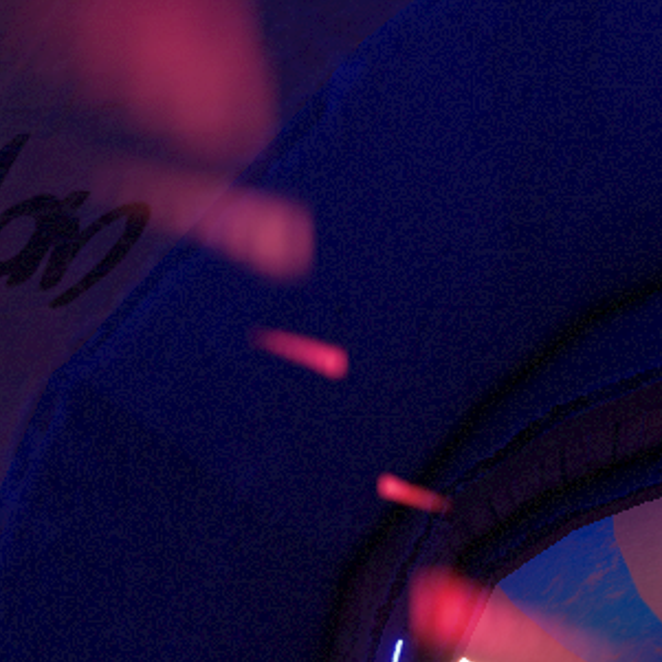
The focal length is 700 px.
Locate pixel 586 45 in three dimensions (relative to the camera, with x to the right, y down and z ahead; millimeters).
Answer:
(950, -1029, 2735)

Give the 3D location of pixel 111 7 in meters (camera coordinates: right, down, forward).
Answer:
(-0.77, -1.12, 2.74)

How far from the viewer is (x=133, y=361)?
2.08 meters

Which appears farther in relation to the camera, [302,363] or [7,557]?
[302,363]

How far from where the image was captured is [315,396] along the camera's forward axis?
9.36 feet

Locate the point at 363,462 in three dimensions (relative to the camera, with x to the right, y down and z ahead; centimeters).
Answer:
(17, 67, 344)

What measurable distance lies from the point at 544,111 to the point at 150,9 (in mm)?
1474

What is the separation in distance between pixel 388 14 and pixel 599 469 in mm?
4579

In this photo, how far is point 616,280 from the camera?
159 inches

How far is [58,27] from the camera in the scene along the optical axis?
279 centimetres

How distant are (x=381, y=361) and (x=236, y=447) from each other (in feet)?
2.65

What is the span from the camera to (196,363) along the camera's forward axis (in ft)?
7.47

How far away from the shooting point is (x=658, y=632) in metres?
12.9

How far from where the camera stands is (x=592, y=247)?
12.2 ft

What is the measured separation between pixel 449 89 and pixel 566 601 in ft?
30.1

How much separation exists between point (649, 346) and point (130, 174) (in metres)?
3.15

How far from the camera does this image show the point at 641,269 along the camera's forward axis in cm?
403

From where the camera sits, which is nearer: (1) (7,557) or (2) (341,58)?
(1) (7,557)

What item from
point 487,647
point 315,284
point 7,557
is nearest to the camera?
point 7,557

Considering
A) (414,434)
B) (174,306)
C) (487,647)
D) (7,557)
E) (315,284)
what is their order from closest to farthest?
(7,557) < (174,306) < (315,284) < (414,434) < (487,647)

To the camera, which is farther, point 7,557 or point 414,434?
point 414,434

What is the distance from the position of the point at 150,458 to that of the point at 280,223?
0.86m

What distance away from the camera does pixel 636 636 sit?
1279 centimetres
